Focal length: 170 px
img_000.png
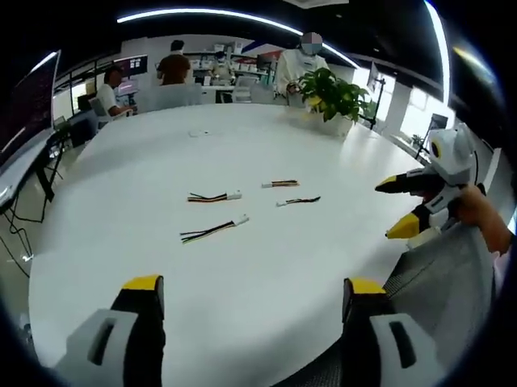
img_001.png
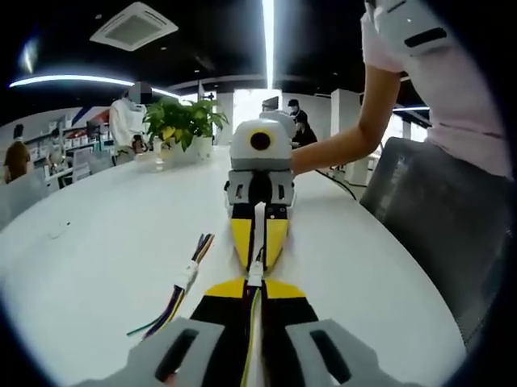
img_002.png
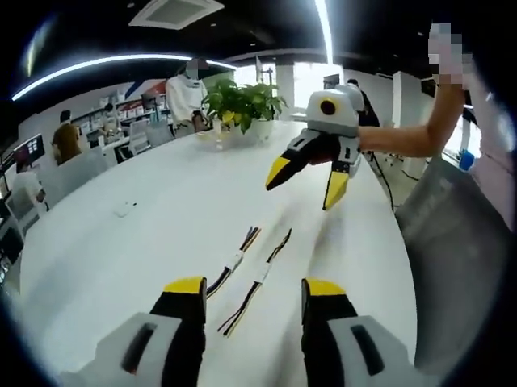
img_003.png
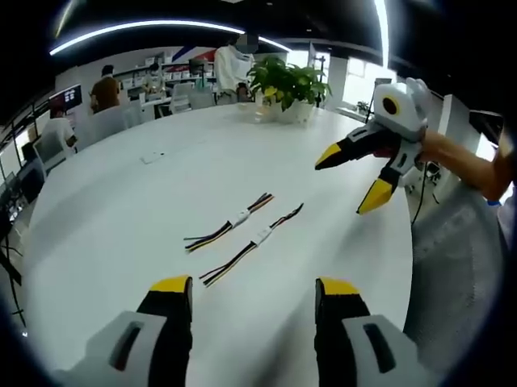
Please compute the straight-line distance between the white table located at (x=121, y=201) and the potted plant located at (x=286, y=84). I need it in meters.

0.694 m

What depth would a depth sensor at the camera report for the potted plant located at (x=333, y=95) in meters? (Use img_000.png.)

0.583 m

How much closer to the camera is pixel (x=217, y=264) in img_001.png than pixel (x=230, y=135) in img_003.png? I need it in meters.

0.369 m

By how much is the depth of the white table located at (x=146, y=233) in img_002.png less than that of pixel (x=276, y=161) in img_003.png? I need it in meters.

0.122 m

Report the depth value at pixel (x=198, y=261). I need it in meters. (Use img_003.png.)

0.179 m

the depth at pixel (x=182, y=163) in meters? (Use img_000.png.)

0.351 m

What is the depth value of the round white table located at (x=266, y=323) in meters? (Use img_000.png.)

0.142 m

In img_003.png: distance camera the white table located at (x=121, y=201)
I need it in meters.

0.241 m

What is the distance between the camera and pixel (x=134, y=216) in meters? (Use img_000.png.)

0.219 m

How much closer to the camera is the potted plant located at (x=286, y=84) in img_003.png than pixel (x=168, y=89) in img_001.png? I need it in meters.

3.649 m

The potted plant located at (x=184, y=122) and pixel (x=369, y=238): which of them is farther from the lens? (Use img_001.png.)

The potted plant located at (x=184, y=122)

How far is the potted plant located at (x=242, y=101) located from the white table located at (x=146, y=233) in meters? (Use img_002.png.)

0.612 m

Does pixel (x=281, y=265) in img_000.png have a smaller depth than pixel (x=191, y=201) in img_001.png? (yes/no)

Yes

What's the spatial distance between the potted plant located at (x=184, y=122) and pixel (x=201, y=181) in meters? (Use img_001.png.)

0.327 m

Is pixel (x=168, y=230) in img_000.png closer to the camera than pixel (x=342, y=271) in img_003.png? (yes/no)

No

